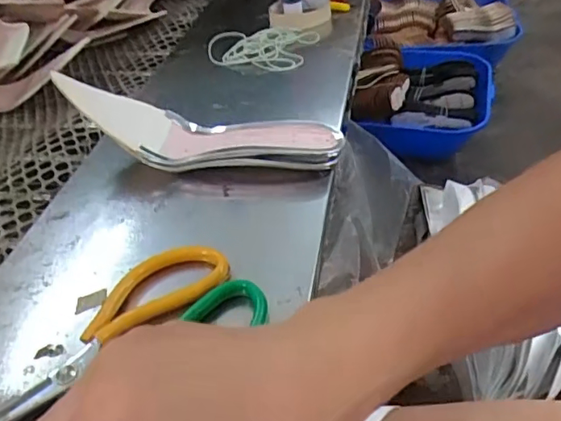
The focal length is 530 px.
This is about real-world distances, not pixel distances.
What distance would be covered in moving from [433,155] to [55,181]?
1347mm

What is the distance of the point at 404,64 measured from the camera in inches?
70.08

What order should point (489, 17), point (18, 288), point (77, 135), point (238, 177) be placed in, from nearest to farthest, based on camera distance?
point (18, 288)
point (238, 177)
point (77, 135)
point (489, 17)

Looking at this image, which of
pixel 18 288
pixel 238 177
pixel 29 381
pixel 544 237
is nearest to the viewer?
pixel 544 237

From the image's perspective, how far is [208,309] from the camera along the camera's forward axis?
0.344m

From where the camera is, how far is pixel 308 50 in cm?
63.1

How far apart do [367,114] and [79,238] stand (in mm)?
1163

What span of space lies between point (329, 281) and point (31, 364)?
0.772 meters

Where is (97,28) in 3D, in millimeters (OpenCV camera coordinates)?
(-255, -253, 741)

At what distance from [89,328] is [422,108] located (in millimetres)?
1451

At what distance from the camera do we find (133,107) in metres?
0.481

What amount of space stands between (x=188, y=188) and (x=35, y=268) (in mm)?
138

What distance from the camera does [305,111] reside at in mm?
707

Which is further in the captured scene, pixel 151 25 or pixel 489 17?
pixel 489 17

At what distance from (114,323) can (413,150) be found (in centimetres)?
138.1

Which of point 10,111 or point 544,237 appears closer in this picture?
point 544,237

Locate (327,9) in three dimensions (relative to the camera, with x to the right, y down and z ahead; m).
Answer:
(0.063, -0.267, 0.707)

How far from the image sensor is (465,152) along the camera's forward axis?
171.5 cm

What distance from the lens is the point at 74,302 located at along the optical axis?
0.362 m

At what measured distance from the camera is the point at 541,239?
0.241 m

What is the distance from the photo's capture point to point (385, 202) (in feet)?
4.098

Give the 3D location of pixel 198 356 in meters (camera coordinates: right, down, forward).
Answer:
(-0.028, 0.050, 0.184)

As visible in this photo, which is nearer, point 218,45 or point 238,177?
point 238,177
